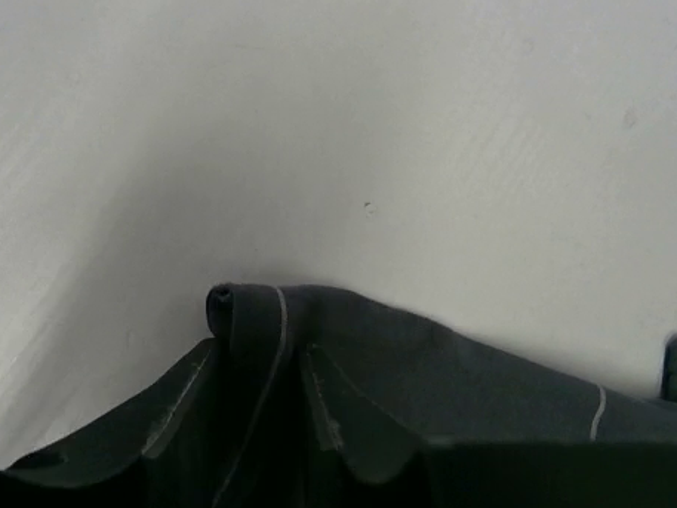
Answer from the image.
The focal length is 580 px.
Looking from the camera, how much further away is the spot at (x=624, y=159) than the spot at (x=261, y=254)?

about 0.031 metres

Please report the distance between the lens and the spot at (x=74, y=94).

about 0.133 metres

Does the spot at (x=25, y=209) fall at a range of less than 0.07 metres from the camera?

nope

What is the distance between the spot at (x=624, y=159) and the spot at (x=261, y=254), measured point to point?

about 0.108 metres

